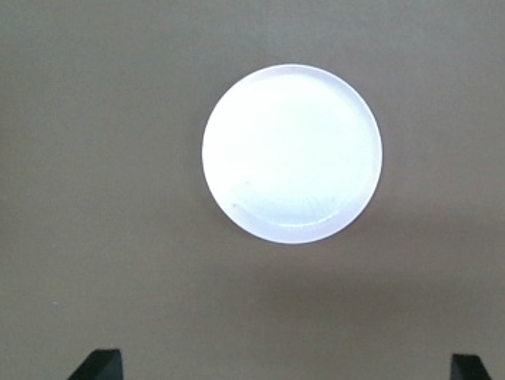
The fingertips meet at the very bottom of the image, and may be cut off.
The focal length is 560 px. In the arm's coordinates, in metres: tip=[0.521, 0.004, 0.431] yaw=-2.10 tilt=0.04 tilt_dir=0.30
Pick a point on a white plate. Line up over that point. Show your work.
White plate: pixel (292, 156)
Spot straight below the gripper: (326, 184)
Error right in the image ~ -0.036 m
Error up in the image ~ 0.030 m
Image right, in the arm's axes = (cos(yaw), sin(yaw)) = (cos(-2.10), sin(-2.10)) = (-0.505, -0.863)
Image up, in the arm's axes = (-sin(yaw), cos(yaw)) = (0.863, -0.505)
Move = error right * image right + error up * image up = -0.036 * (-0.505, -0.863) + 0.030 * (0.863, -0.505) = (0.044, 0.016) m
Goal = tip + move = (0.521, 0.004) + (0.044, 0.016) = (0.565, 0.020) m
Length of the move = sqrt(0.044**2 + 0.016**2) = 0.047 m
Lined up before the move (within 0.02 m)? 0.047 >= 0.02, so no
